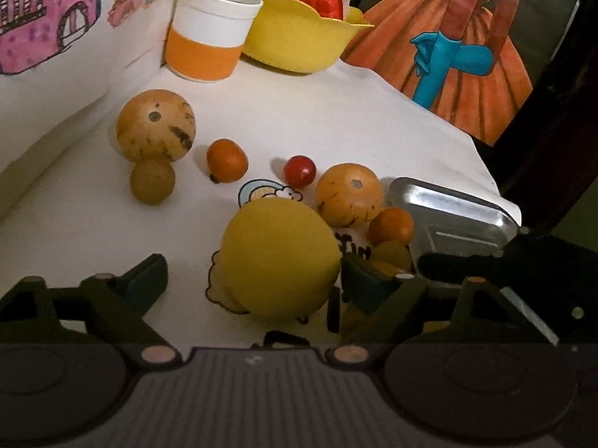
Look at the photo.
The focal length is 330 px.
Input: Not the length, the width: how wide is the yellow lemon located at (279, 255)?
Output: 5.2 cm
Input: Which of the two, the tan round fruit located at (157, 123) or the yellow bowl, is further from the camera?
Output: the yellow bowl
Input: i need the depth for the yellow lemon located at (279, 255)
Output: 13.4 cm
